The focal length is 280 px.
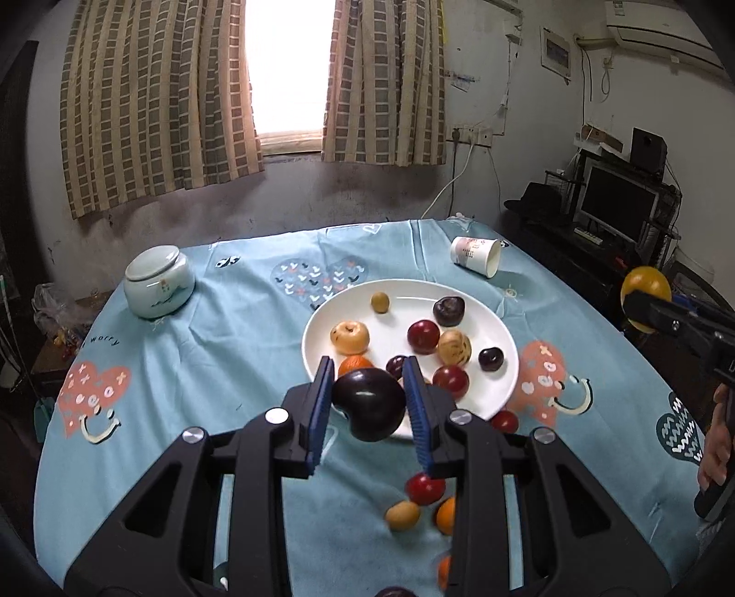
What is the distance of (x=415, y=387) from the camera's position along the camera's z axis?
99 millimetres

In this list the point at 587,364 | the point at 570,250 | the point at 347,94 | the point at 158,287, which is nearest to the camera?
the point at 587,364

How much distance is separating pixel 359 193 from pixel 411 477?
1.03 m

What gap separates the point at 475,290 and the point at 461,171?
34.36 inches

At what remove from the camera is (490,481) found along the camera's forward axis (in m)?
0.05

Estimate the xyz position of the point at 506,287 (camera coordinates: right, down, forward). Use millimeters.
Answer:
(248, -7, 462)

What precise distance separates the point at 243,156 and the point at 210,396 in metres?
0.82

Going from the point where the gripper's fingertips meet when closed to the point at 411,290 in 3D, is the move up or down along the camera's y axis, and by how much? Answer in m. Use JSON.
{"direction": "up", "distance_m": 0.035}

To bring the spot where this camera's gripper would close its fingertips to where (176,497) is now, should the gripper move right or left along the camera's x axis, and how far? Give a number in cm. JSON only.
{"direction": "left", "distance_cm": 4.3}

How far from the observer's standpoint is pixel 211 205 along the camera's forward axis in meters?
0.92

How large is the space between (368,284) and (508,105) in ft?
4.00

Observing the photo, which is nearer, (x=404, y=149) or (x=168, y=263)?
(x=168, y=263)

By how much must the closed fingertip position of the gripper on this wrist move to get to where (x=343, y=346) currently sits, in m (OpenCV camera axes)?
(-0.027, 0.029, 0.188)

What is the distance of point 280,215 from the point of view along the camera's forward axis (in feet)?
3.39

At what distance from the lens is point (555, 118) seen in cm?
103.4

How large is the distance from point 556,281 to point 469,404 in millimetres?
362

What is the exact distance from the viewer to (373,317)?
0.39 m

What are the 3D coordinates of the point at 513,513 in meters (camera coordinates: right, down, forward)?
(0.127, 0.193, 0.162)

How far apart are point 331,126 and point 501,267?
68.0cm

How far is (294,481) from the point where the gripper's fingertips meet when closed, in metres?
0.17

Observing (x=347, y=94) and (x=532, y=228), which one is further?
(x=532, y=228)

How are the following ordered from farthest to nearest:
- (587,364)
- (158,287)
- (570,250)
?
(570,250)
(158,287)
(587,364)

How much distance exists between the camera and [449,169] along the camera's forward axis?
1.10 meters

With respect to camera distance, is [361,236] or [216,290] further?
[361,236]

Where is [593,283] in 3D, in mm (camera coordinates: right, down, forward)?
(822, -27, 781)

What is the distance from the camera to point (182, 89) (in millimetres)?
550

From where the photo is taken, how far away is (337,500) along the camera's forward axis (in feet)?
0.64
